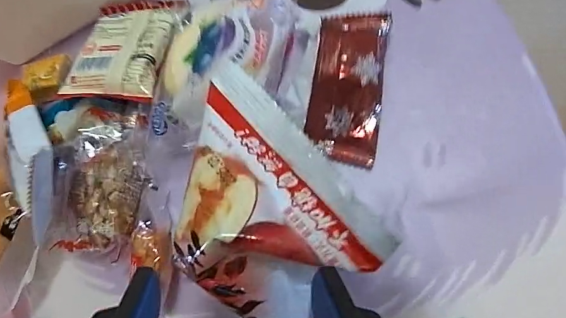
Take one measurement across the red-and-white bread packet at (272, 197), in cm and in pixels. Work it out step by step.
Actual span: about 6.5 cm
Endpoints: (192, 278), (320, 150)
Span in the image = sqrt((320 - 192)^2 + (278 - 150)^2) = 181 px
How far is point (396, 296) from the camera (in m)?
0.17
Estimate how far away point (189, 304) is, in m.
0.20
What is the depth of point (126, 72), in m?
0.21
